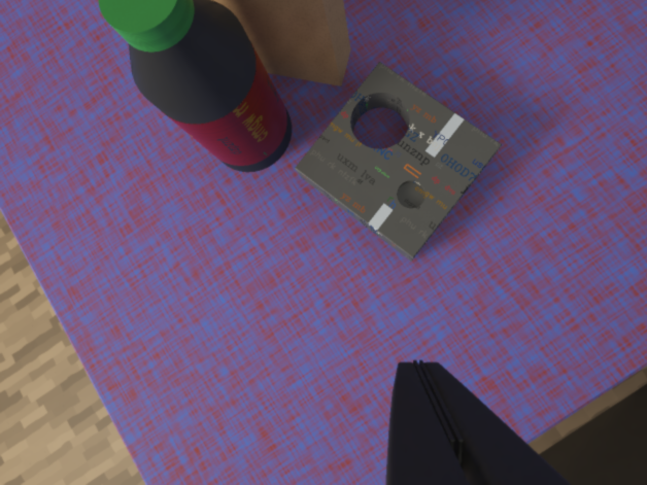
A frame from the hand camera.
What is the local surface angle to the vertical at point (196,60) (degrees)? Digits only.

26

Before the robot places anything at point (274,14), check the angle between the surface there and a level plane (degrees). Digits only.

90

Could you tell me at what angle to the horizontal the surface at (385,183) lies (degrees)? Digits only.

0

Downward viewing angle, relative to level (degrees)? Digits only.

79

